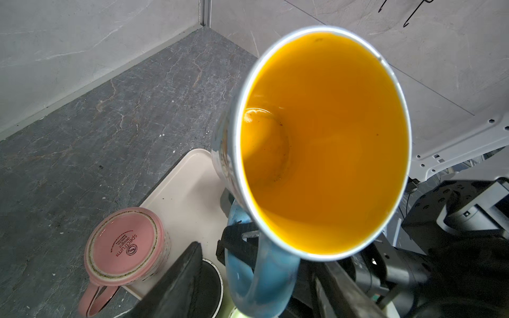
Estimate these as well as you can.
<question>A shout from the camera bounces off each object. Which of the pink ghost mug at (x=128, y=244) or the blue mug at (x=262, y=289) sends its echo back slower?</question>
<answer>the pink ghost mug</answer>
<question>In a mirrored copy of this image, which would be further left, the blue mug at (x=262, y=289) or the pink ghost mug at (x=128, y=244)?</question>
<answer>the blue mug</answer>
<question>Would nudging the camera rightward bring the pink ghost mug at (x=128, y=244) closer to the middle of the view?</question>
<answer>no</answer>
<question>To make the pink ghost mug at (x=128, y=244) as far from the camera as the blue mug at (x=262, y=289), which way would the pink ghost mug at (x=128, y=244) need to move, toward the camera or away from the camera?</question>
<answer>toward the camera</answer>
